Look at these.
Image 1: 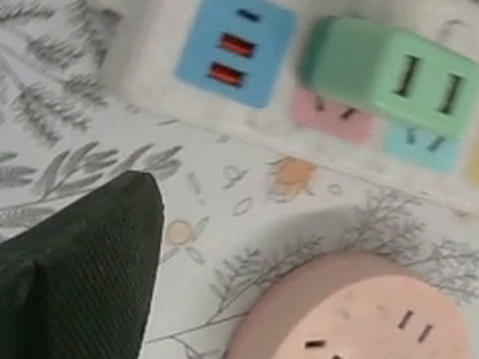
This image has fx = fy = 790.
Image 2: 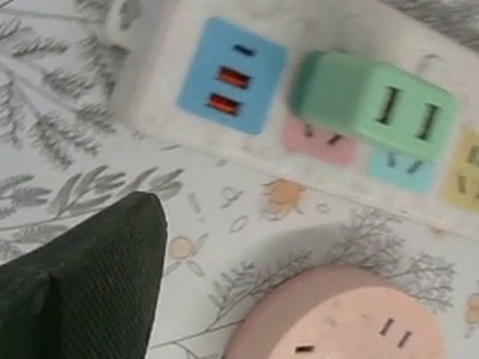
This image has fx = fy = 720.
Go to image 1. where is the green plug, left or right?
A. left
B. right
B
